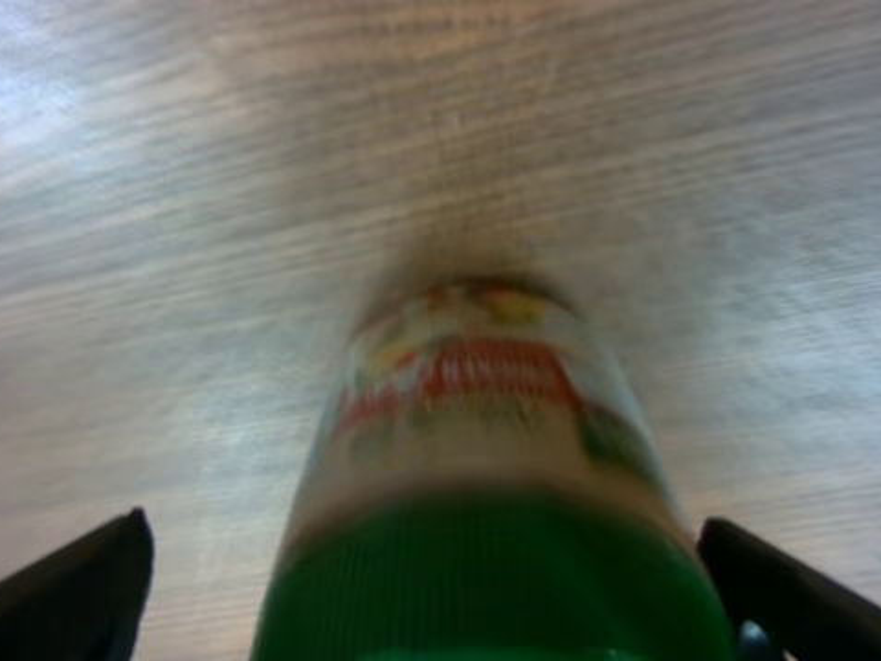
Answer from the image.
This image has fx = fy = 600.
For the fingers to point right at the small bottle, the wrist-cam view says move up.
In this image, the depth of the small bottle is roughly seven centimetres.
